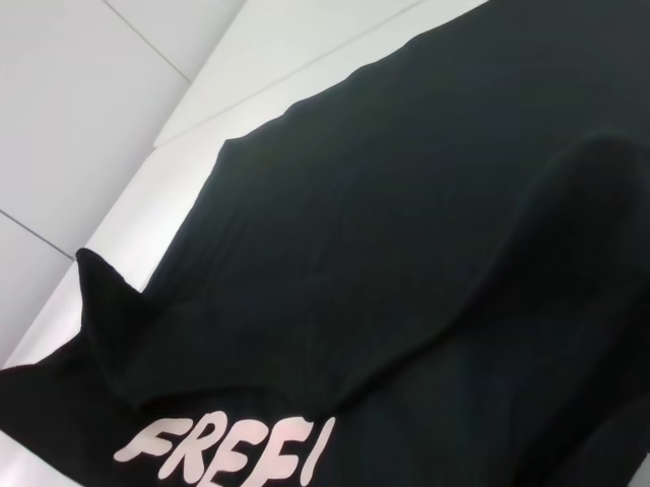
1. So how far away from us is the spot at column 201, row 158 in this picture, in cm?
78.0 cm.
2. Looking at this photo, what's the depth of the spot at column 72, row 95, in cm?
99.1 cm.
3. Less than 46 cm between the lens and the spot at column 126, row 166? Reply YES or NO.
NO.
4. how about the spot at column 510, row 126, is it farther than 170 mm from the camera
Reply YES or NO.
YES.
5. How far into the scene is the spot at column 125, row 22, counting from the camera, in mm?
1051 mm.
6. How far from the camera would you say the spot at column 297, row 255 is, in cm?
45.0 cm.
